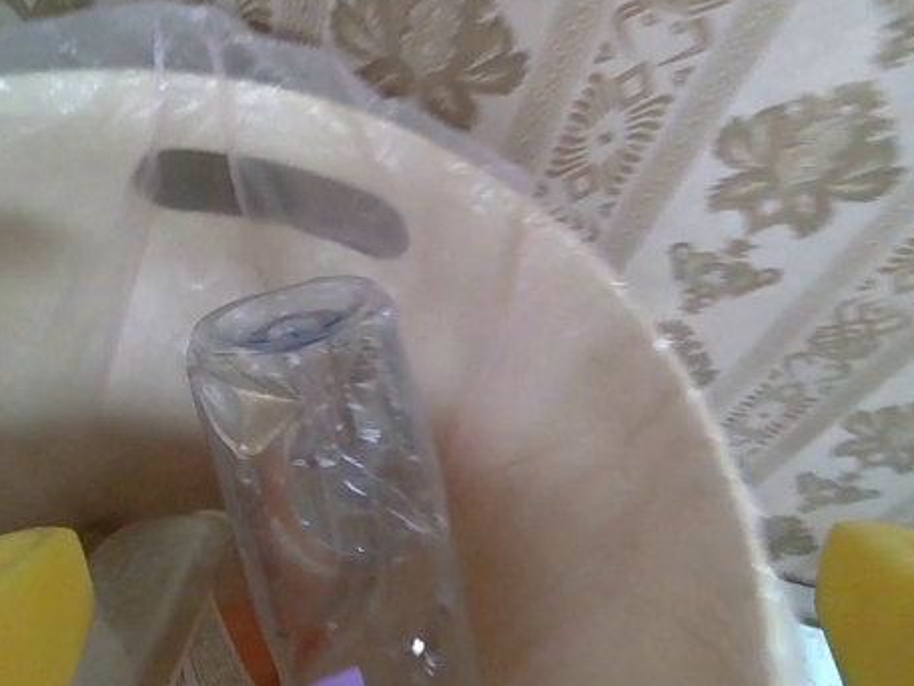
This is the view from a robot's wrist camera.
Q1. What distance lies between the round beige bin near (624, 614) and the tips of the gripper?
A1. 135 mm, roughly.

